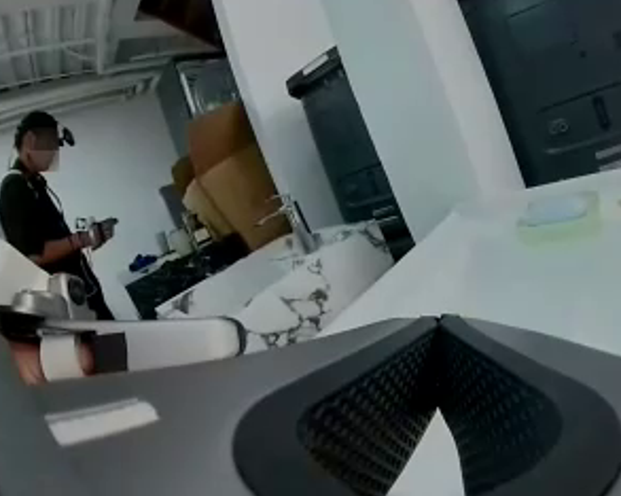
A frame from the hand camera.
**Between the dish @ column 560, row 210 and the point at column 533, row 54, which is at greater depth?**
point at column 533, row 54

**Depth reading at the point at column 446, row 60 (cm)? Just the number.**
48.2

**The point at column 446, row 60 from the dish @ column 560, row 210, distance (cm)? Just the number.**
35.3

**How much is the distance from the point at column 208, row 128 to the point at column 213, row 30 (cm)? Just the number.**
192.4

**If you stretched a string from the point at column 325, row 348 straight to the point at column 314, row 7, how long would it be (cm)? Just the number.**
179.7

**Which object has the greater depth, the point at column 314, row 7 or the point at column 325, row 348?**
point at column 314, row 7

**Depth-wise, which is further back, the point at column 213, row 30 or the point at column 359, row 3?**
point at column 213, row 30

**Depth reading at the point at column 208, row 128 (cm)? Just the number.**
135.5

